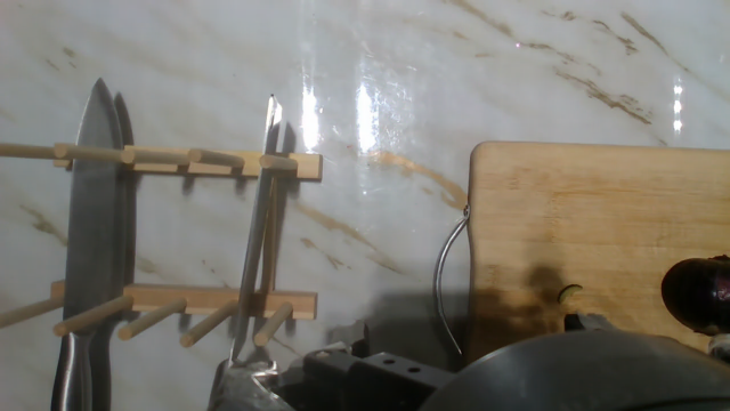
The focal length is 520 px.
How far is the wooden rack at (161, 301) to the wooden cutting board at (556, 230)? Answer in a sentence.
The 3D distance between the wooden rack at (161, 301) and the wooden cutting board at (556, 230) comes to 319 millimeters.
